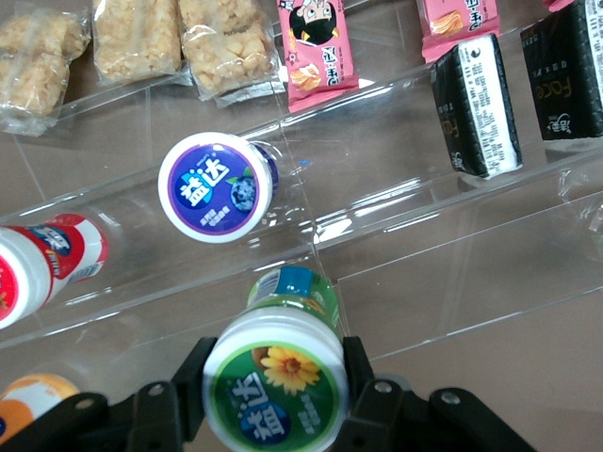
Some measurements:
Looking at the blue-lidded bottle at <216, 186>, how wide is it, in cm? The blue-lidded bottle at <216, 186> is approximately 5.6 centimeters in width.
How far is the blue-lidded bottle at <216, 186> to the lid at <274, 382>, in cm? The distance of the blue-lidded bottle at <216, 186> from the lid at <274, 382> is about 9.5 centimeters.
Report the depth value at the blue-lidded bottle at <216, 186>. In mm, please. The distance between the lens and the blue-lidded bottle at <216, 186> is 176 millimeters.
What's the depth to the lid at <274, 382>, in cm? The distance from the camera to the lid at <274, 382> is 12.5 centimeters.
